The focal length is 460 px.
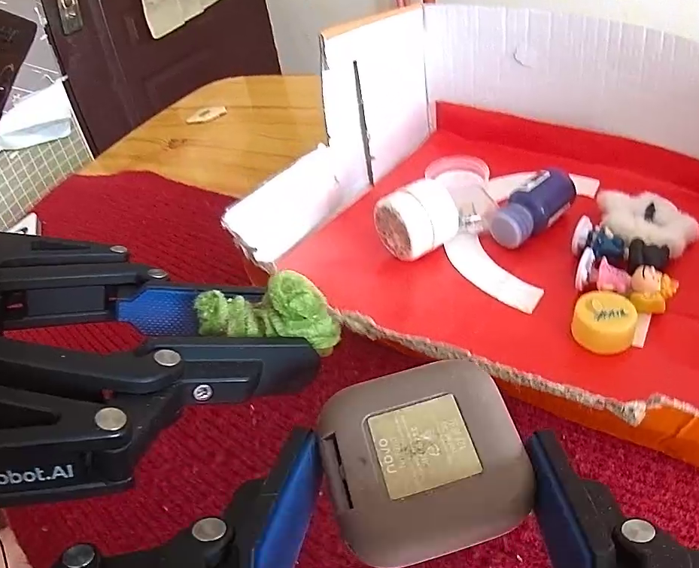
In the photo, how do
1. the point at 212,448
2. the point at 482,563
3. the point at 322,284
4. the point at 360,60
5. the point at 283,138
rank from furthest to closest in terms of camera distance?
1. the point at 283,138
2. the point at 360,60
3. the point at 322,284
4. the point at 212,448
5. the point at 482,563

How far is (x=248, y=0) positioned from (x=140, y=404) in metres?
1.75

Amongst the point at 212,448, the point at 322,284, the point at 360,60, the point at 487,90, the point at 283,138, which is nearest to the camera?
the point at 212,448

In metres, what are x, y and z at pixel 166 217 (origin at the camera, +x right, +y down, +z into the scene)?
(-0.147, -0.055, 0.349)

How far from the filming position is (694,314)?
179 millimetres

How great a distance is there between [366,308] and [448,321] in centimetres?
3.9

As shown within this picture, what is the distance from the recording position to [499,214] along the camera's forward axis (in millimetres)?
229

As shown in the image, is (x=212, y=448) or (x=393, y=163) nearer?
(x=212, y=448)

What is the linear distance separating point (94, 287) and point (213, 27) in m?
1.58

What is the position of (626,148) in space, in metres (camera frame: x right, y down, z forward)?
(0.180, -0.095, 0.260)

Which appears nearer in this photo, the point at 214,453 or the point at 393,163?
the point at 214,453

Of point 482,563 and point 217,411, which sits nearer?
point 482,563

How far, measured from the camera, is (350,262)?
0.25 meters

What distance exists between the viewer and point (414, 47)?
303 mm

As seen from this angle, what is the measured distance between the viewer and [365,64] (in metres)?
0.27

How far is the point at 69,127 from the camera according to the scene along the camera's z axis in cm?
104.2

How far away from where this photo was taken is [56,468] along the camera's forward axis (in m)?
0.07

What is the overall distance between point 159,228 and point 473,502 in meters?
0.32

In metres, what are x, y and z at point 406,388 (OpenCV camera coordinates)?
(0.014, 0.026, 0.112)

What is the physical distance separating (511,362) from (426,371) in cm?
8.3

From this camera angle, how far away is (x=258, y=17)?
152.0cm

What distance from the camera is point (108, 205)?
0.40 meters
